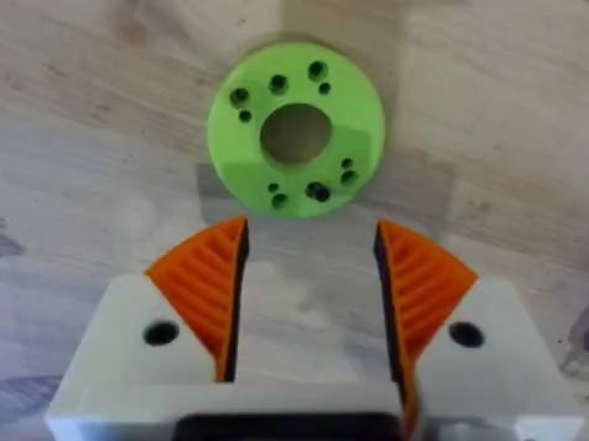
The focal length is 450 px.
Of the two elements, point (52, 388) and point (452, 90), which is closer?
point (452, 90)

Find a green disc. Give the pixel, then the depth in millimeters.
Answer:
(297, 128), 242 millimeters

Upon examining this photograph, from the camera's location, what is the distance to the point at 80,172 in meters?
0.247

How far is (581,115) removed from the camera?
0.251 m

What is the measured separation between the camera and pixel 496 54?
23.3 cm

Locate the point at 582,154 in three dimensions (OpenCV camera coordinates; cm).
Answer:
(17.1, -3.9, 26.3)

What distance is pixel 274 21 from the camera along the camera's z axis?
21.7 cm

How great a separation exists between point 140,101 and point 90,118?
1.11 inches

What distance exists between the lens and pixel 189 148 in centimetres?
24.4

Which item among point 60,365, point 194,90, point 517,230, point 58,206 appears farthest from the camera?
point 60,365

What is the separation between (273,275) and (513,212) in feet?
0.511

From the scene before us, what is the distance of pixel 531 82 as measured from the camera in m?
0.240

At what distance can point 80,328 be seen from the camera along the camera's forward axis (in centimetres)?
29.6

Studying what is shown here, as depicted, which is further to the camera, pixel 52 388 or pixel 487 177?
pixel 52 388

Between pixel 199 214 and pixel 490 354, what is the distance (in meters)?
0.184

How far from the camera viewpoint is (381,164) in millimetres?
257

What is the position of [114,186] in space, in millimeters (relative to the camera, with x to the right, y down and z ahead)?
(-100, -19, 252)

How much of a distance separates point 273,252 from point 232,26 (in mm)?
132
